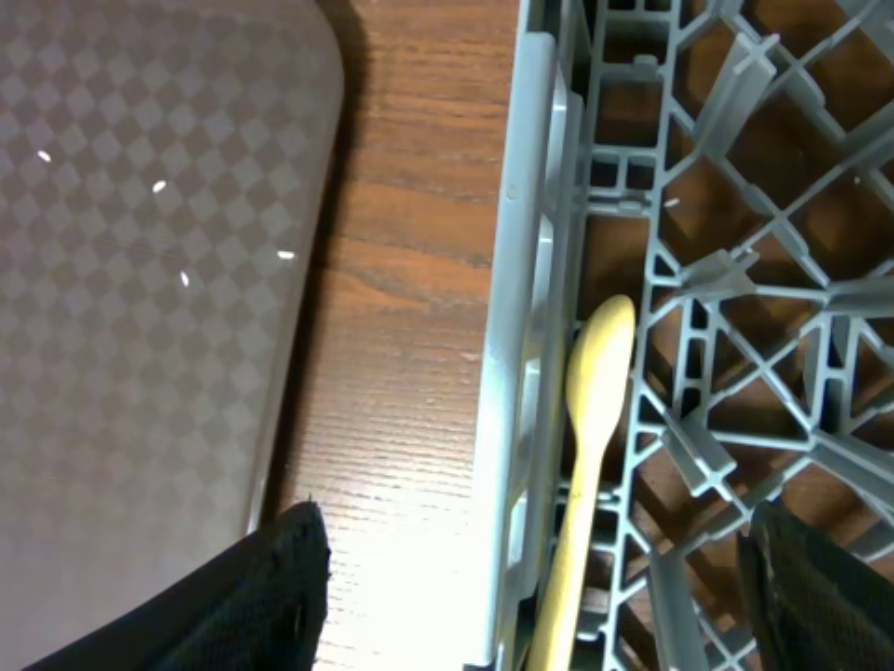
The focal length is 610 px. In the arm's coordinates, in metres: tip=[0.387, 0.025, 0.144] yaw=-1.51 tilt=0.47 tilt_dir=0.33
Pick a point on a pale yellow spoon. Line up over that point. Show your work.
Pale yellow spoon: at (596, 373)
Where the gripper would land: (572, 437)
Offset right in the image ~ 0.008 m
Offset up in the image ~ 0.024 m
Image right, in the arm's axes = (cos(yaw), sin(yaw)) = (cos(-1.51), sin(-1.51)) = (0.061, -0.998)
Image up, in the arm's axes = (-sin(yaw), cos(yaw)) = (0.998, 0.061)
Move = offset right * image right + offset up * image up = 0.008 * (0.061, -0.998) + 0.024 * (0.998, 0.061) = (0.024, -0.007) m
Goal = tip + move = (0.387, 0.025) + (0.024, -0.007) = (0.411, 0.018) m
Distance to move = sqrt(0.024**2 + (-0.007)**2) = 0.025 m
Lined up before the move (within 0.02 m)? 0.025 >= 0.02, so no
